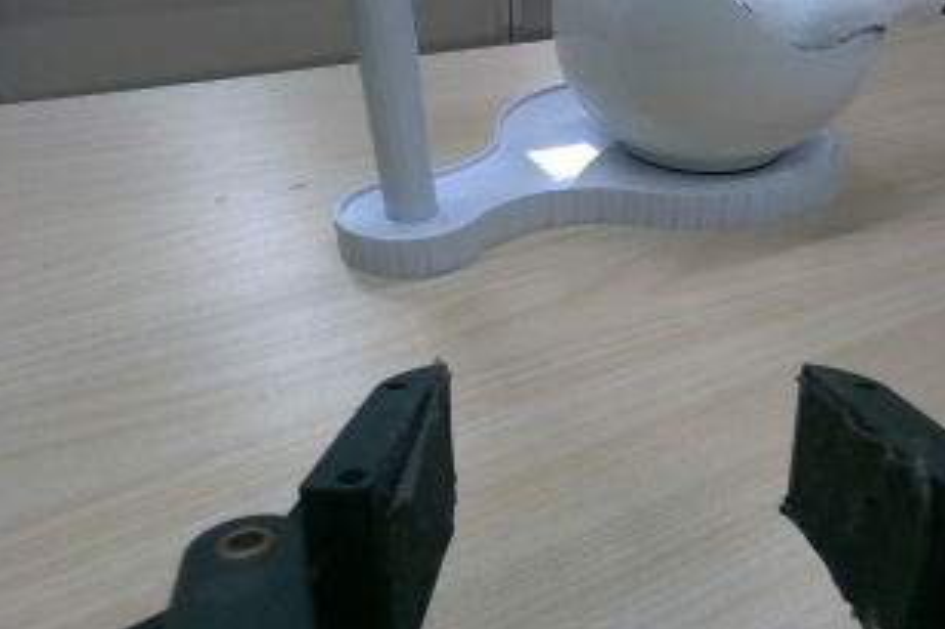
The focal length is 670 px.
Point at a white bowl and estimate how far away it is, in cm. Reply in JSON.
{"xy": [707, 96], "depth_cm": 23.7}
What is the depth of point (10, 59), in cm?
117.6
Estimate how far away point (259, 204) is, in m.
0.284
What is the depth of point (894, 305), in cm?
22.8
